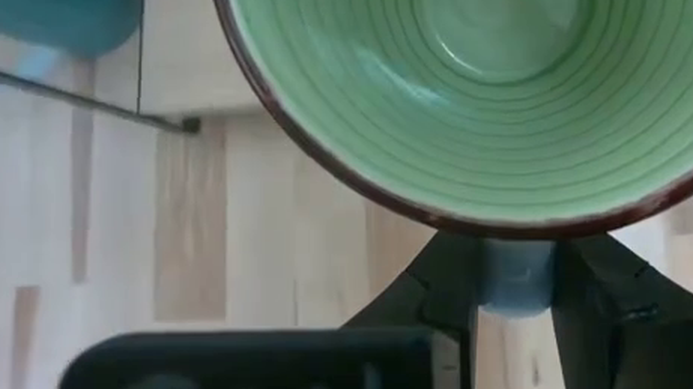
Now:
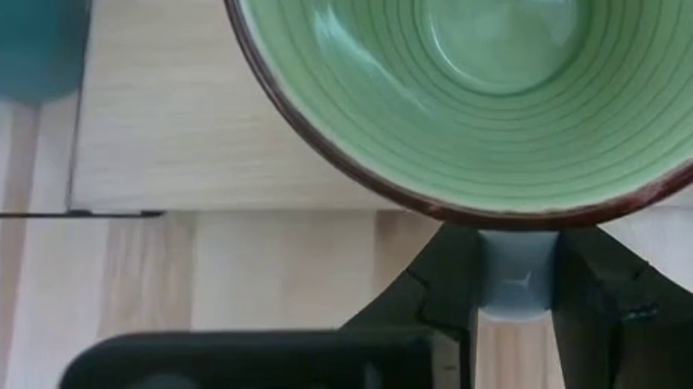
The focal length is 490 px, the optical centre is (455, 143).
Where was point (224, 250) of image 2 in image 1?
[249, 151]
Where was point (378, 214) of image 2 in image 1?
hidden
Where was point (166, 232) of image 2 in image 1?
[202, 142]
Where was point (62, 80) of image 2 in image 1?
[116, 34]
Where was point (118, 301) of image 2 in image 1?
[168, 195]
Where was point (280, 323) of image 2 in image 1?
[295, 201]
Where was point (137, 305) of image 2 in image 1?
[184, 197]
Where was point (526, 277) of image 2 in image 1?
moved
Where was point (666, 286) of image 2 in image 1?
on the gripper
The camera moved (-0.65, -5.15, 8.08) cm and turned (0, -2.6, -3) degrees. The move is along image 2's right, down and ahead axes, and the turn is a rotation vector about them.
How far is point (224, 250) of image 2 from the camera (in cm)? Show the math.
In image 1: (249, 151)
Lens distortion: small
Without the rotation = (249, 151) rotated by (0, 2.6, 3) degrees = (275, 141)
Disparity in y = 141 − 250 = -109 px
Pixels from centre = 141 − 143 = -2 px
Depth = (focal length × move down − pixels from centre × move ahead) / disparity = (490 × (-5.15) − (-2) × 8.08) / (-109) = (-2523.5 − (-16.16)) / (-109) = -2507.34 / (-109) = 23.0 cm
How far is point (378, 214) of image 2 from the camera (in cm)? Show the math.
In image 1: hidden, so can't triangulate
Estimated depth ≈ 22.5 cm
